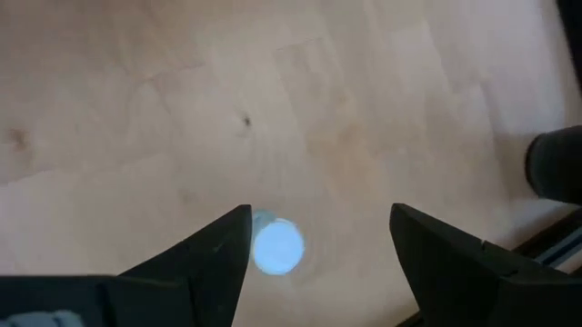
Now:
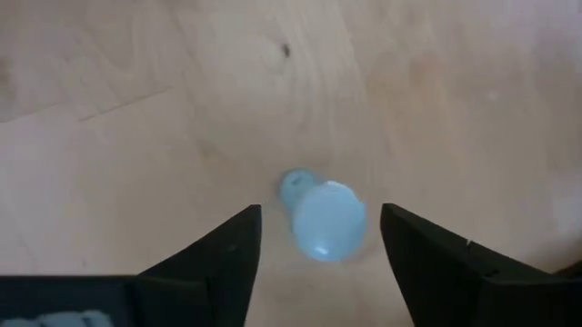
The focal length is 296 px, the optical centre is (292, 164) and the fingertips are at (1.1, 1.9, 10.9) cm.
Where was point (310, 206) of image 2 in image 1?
[263, 238]
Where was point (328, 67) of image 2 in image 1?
[279, 133]
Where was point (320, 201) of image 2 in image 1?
[271, 234]
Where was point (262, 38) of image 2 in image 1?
[229, 113]
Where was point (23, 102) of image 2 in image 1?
[39, 163]
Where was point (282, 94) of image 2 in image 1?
[245, 154]
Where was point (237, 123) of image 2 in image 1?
[211, 176]
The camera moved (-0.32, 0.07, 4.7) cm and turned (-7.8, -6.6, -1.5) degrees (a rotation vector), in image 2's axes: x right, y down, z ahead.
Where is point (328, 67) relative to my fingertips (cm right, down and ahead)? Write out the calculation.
In image 1: (279, 133)
Lens distortion: small
Without the rotation = (279, 133) rotated by (7.8, 6.6, 1.5) degrees = (315, 91)
Shift in y = 91 - 67 = 24 px
Pixels from centre = 91 - 164 = -73 px
Depth = (focal length * move down - pixels from centre * move ahead) / shift = (296 * 0.07 - (-73) * 4.7) / 24 = (20.72 - (-343.1)) / 24 = 363.82 / 24 = 15.2 cm
Right of the camera = (x - centre x) * depth / focal length = (328 - 292) * 15.2 / 296 = 1.8 cm
Down from the camera = (y - centre y) * depth / focal length = (67 - 164) * 15.2 / 296 = -5.0 cm
From the fingertips = (right, down, depth) - fingertips = (1.8, -5.0, 15.2) - (1.1, 1.9, 10.9) = (0.7, -6.9, 4.3) cm
Between the fingers? no
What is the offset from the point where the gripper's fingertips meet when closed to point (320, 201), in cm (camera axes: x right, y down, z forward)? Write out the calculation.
In image 1: (271, 234)
Lens distortion: small
Without the rotation = (271, 234) rotated by (7.8, 6.6, 1.5) degrees = (304, 192)
Shift in x = 304 - 320 = -16 px
Pixels from centre = 304 - 292 = 12 px
Depth = (focal length * move right - pixels from centre * move ahead) / shift = (296 * (-0.32) - 12 * 4.7) / (-16) = (-94.72 - 56.4) / (-16) = -151.12 / (-16) = 9.4 cm
Right of the camera = (x - centre x) * depth / focal length = (320 - 292) * 9.4 / 296 = 0.9 cm
Down from the camera = (y - centre y) * depth / focal length = (201 - 164) * 9.4 / 296 = 1.2 cm
From the fingertips = (right, down, depth) - fingertips = (0.9, 1.2, 9.4) - (1.1, 1.9, 10.9) = (-0.2, -0.7, -1.5) cm
Between the fingers? maybe
